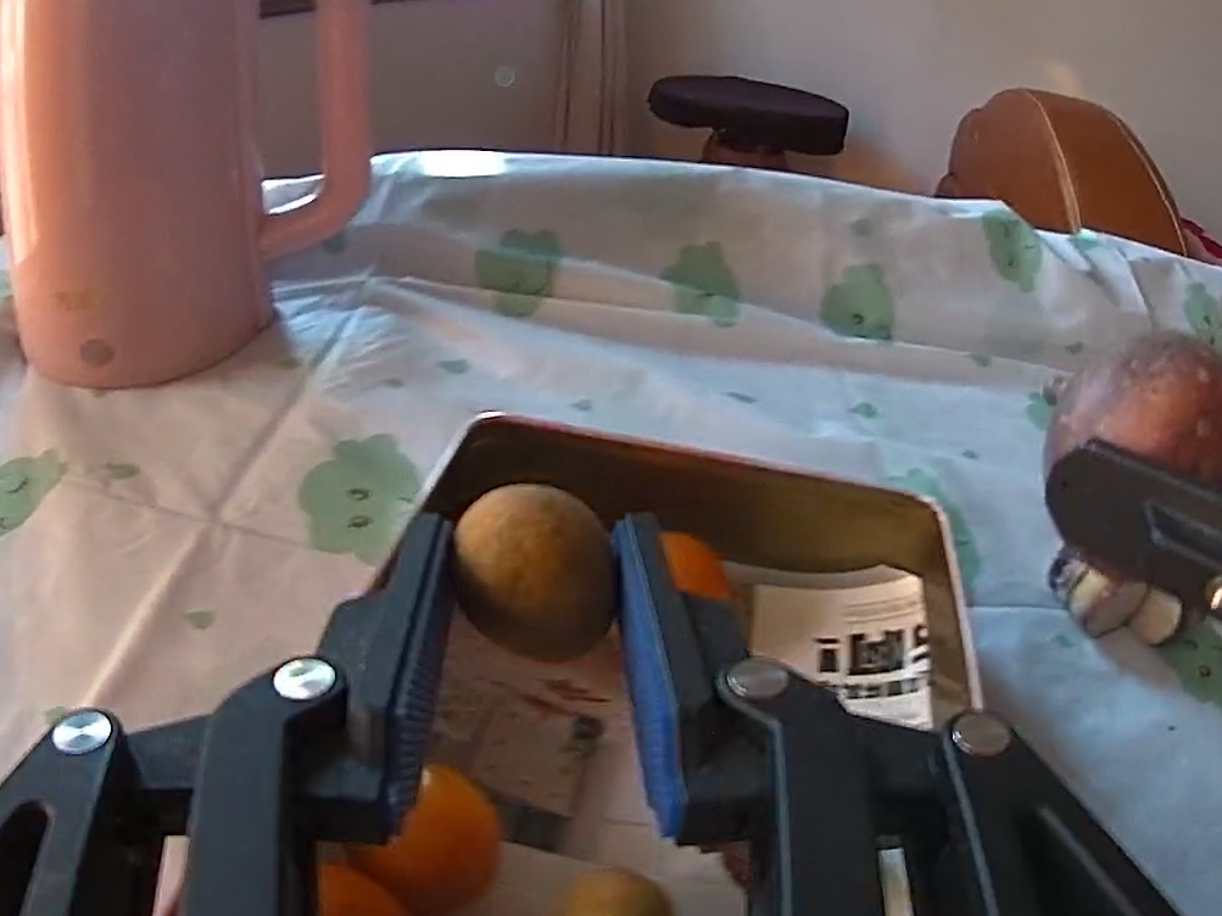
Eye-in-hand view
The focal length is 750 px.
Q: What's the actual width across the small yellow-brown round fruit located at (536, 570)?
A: 24 millimeters
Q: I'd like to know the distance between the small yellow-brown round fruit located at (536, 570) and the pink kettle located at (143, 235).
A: 267 millimeters
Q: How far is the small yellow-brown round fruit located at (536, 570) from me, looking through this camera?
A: 105 millimeters
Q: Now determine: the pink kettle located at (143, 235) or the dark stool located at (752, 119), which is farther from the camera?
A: the dark stool
